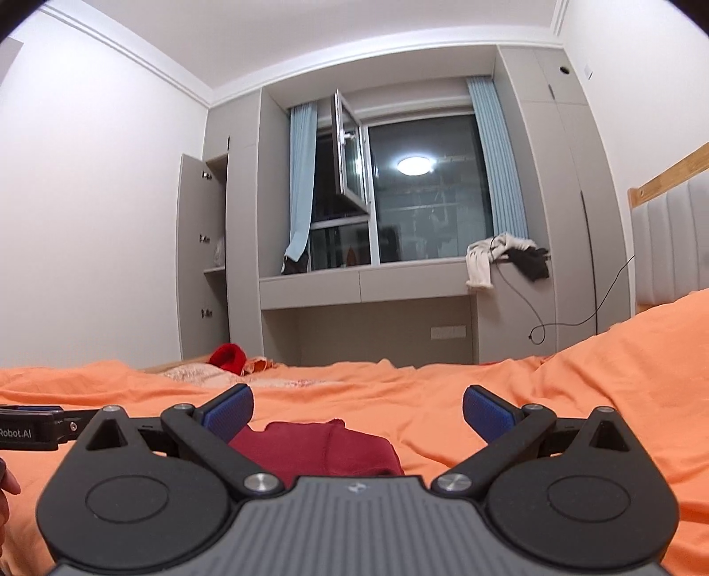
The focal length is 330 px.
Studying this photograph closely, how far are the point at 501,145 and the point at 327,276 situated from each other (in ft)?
5.38

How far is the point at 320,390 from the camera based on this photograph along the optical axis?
0.70m

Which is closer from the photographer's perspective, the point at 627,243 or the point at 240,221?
the point at 627,243

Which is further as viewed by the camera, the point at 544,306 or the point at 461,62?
the point at 461,62

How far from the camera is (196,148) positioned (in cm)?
214.3

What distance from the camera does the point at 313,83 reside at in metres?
2.15

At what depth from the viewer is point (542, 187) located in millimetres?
1628

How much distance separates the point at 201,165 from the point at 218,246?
690 mm

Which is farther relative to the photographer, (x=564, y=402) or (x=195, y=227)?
(x=195, y=227)

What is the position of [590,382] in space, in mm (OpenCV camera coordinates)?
(358, 110, 407)

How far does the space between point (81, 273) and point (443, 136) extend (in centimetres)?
290.4

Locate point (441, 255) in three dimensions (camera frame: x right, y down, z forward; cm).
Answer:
(67.8, -44.8, 261.1)

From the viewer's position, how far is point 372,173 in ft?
8.76

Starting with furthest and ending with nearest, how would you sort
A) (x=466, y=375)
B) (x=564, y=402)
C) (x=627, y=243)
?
1. (x=627, y=243)
2. (x=466, y=375)
3. (x=564, y=402)

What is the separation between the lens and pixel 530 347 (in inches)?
65.17

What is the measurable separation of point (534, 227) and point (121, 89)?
2.92 meters

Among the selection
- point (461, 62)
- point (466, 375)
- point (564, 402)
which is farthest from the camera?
point (461, 62)

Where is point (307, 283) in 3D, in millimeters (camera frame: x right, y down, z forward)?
(-319, -167, 2027)

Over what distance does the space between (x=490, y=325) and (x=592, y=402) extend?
143.8 centimetres

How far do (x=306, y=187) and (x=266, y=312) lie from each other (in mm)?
1027

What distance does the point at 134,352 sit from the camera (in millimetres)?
1662

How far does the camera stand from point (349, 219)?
2605 mm

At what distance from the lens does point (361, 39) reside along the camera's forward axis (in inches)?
74.15
